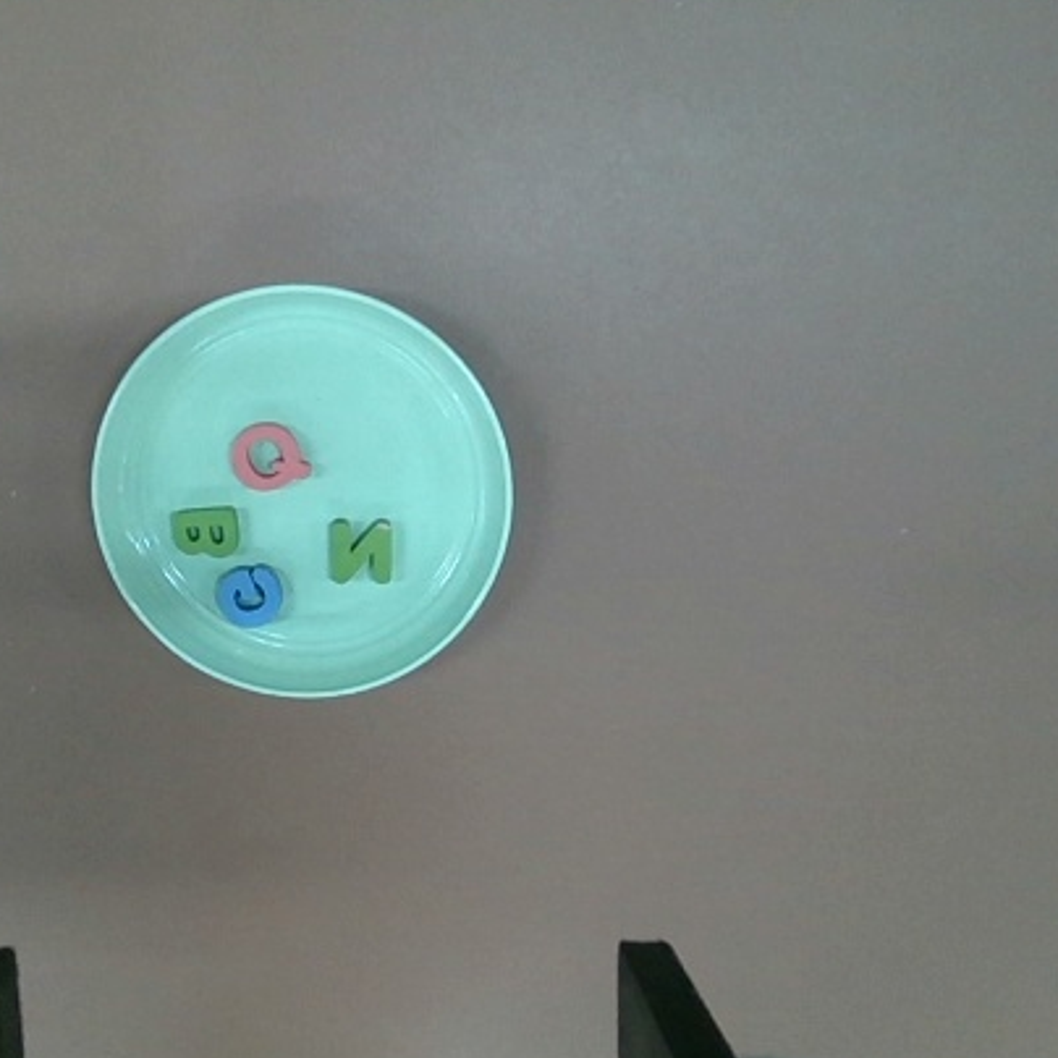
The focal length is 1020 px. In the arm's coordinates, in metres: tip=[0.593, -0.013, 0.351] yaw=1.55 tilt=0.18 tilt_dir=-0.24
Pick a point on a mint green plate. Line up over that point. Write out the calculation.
Mint green plate: at (388, 417)
Where the gripper would land: (384, 510)
Error right in the picture ≈ 0.003 m
Error up in the picture ≈ 0.045 m
Picture right, in the arm's axes = (cos(yaw), sin(yaw)) = (cos(1.55), sin(1.55)) = (0.021, 1.000)
Picture up, in the arm's axes = (-sin(yaw), cos(yaw)) = (-1.000, 0.021)
Move = error right × picture right + error up × picture up = 0.003 × (0.021, 1.000) + 0.045 × (-1.000, 0.021) = (-0.045, 0.004) m
Target = tip + move = (0.593, -0.013) + (-0.045, 0.004) = (0.548, -0.009) m
Length of the move = √((-0.045)² + 0.004²) = 0.045 m
Lined up before moving (within 0.02 m)? 0.045 ≥ 0.02, so no
